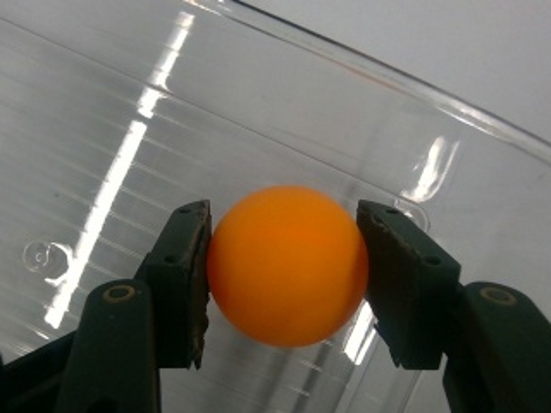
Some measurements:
How far does the point at 429,97 lie from the point of view of this shot? Answer in a sentence.
The depth of the point at 429,97 is 151mm.
Distance of the point at 276,374 from the lens? Answer in a sentence.
The point at 276,374 has a depth from the camera of 146mm.
Estimate depth: the point at 508,23. Answer in a sentence.
The camera sees the point at 508,23 at a depth of 152mm.
the depth at the point at 42,26? Answer in a sentence.
Seen from the camera, the point at 42,26 lies at a depth of 142mm.
